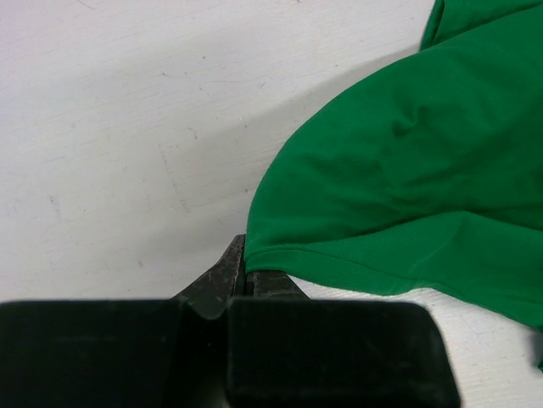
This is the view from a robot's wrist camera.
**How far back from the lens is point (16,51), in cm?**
Point (16,51) sits about 29.1 cm away.

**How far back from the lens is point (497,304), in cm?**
Point (497,304) sits about 25.4 cm away.

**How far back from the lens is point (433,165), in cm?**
Point (433,165) sits about 24.6 cm away.

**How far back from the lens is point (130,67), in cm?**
Point (130,67) sits about 28.4 cm away.

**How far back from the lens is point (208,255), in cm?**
Point (208,255) sits about 28.3 cm away.

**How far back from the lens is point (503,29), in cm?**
Point (503,29) sits about 24.0 cm away.

